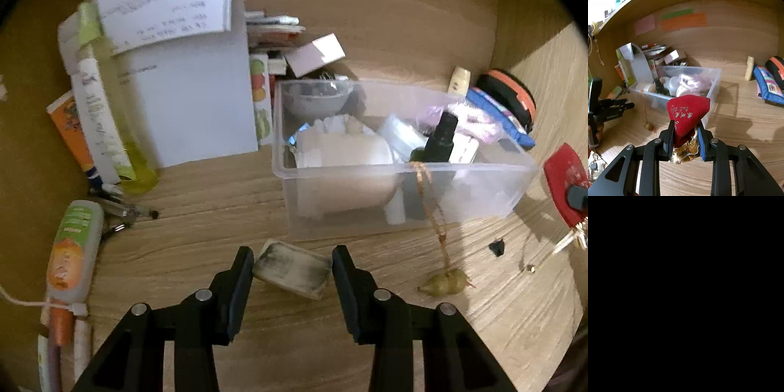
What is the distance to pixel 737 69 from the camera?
0.352 metres

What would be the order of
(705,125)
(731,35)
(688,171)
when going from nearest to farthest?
(688,171), (705,125), (731,35)

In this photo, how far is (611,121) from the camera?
0.259m

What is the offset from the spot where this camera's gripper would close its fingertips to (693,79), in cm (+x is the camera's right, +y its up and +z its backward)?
(1.7, 8.0, -7.4)

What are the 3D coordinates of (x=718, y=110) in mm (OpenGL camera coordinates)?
(88, -33, -238)

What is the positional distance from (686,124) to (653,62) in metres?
0.337

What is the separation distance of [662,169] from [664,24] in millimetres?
510

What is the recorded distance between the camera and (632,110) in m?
0.291

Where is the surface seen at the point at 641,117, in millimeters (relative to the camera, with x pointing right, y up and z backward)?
(-135, -60, -257)

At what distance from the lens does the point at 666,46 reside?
36.1 centimetres

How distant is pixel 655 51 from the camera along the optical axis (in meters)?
0.338

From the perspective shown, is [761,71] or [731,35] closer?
[761,71]

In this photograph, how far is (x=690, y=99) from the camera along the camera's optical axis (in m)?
0.115

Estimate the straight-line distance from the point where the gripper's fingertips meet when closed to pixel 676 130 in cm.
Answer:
3.4

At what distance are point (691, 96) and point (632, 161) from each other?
99mm

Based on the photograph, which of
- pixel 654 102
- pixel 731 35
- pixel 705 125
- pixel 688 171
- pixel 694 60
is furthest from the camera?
pixel 694 60

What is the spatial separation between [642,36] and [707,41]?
340mm

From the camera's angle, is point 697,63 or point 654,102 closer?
point 654,102

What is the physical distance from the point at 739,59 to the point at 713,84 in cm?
24.3

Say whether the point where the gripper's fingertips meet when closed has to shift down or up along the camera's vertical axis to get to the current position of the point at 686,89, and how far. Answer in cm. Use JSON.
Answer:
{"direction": "up", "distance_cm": 5.9}

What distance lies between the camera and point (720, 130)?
0.192m

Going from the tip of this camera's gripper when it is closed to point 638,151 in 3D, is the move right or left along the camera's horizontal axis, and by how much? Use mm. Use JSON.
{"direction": "left", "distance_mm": 42}

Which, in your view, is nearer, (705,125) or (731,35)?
(705,125)

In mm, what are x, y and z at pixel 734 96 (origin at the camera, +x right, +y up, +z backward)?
(154, 5, -267)

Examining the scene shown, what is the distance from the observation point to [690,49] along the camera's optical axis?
37.2 cm

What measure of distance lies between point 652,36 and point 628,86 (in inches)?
11.44

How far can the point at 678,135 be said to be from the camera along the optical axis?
93mm
